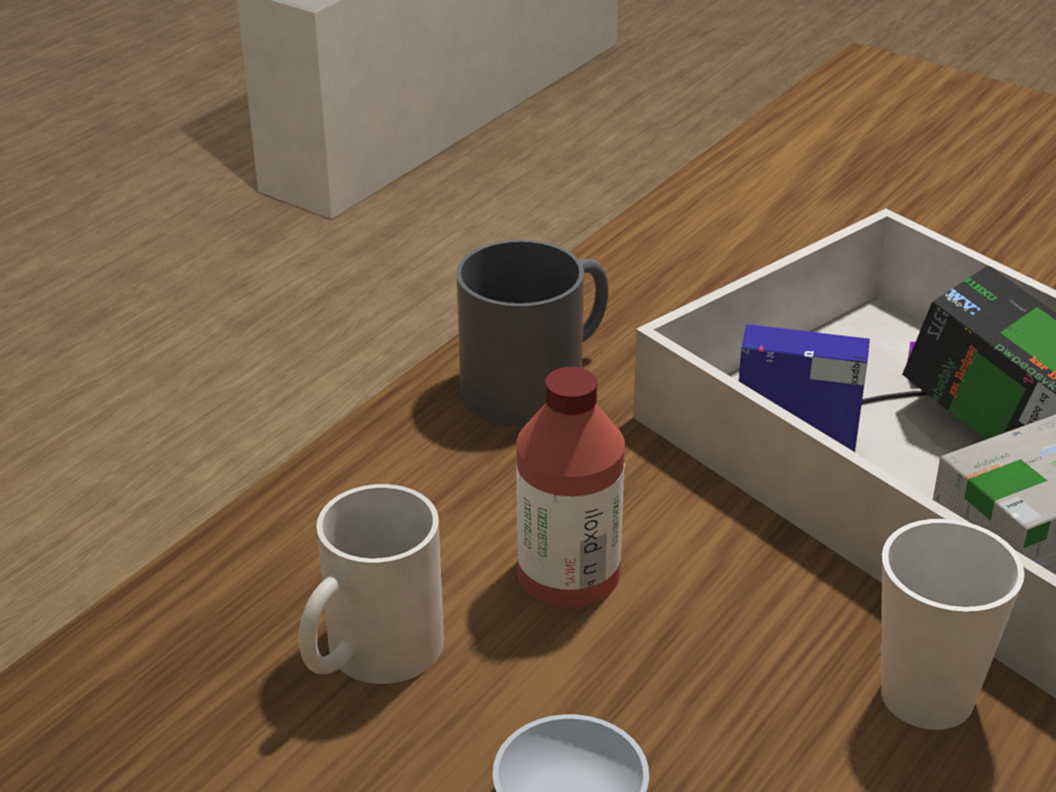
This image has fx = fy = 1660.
Checking the mug seen at column 521, row 333 against the bottle seen at column 569, row 495, the farther from the camera turns out to be the mug.
Point column 1003, row 47 has a depth from the camera of 3.384 metres.
Along the camera's viewing axis, the cup seen at column 939, row 637 is 0.887 metres out.
Between point column 959, row 362 and point column 441, row 699, the one that lies farther from the camera is point column 959, row 362.
